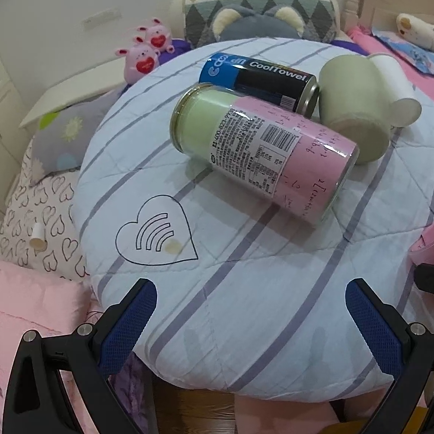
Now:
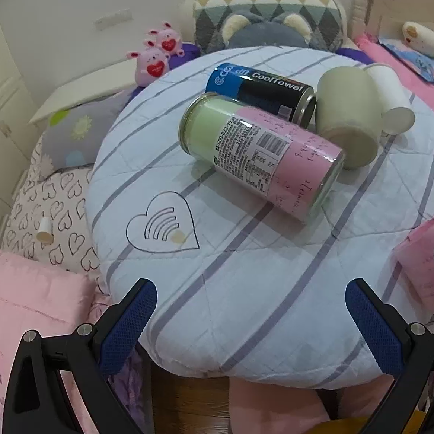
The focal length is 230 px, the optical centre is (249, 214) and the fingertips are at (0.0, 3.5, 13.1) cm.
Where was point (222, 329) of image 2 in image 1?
[227, 349]
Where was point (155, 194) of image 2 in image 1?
[146, 198]
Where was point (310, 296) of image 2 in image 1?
[324, 308]
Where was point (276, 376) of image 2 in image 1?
[289, 394]
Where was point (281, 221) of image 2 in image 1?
[288, 225]
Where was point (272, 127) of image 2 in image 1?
[277, 119]
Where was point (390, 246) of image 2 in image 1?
[404, 247]
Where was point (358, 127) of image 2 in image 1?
[368, 119]
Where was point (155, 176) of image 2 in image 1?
[146, 178]
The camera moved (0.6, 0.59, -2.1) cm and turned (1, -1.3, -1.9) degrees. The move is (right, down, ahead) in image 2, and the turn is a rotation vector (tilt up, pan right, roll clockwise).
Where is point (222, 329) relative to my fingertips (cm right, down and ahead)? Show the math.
Match in image 1: (227, 349)
Lens distortion: too large to triangulate
Depth ≈ 14.8 cm
Right of the camera ≈ -1.9 cm
Down from the camera ≈ 8.2 cm
Offset = (right, down, depth) − fingertips = (-1.9, 8.2, 14.8) − (0.0, 3.5, 13.1) = (-1.9, 4.7, 1.7) cm
Between the fingers? no
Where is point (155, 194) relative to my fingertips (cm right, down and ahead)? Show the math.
Match in image 1: (146, 198)
Lens distortion: small
With the camera's turn undone = (146, 198) rotated by (-1, 1.3, 1.9) degrees = (153, 199)
Shift in y = 199 − 194 = 5 px, too small to triangulate
Depth ≈ 20.4 cm
Right of the camera ≈ -8.9 cm
Down from the camera ≈ -1.9 cm
Offset = (right, down, depth) − fingertips = (-8.9, -1.9, 20.4) − (0.0, 3.5, 13.1) = (-8.9, -5.4, 7.3) cm
Between the fingers? no
